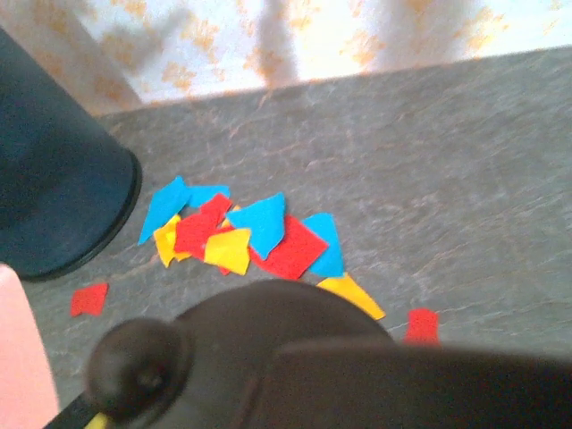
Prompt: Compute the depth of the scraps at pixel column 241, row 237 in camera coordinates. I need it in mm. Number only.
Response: 391

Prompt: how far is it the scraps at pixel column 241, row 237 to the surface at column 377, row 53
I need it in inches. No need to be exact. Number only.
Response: 12

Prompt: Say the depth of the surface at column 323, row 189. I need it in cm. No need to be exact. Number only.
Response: 40

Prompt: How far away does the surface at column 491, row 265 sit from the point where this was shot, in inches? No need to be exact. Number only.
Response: 12

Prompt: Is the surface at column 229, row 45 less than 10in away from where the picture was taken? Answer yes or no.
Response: no

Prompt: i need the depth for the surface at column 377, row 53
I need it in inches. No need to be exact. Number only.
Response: 18

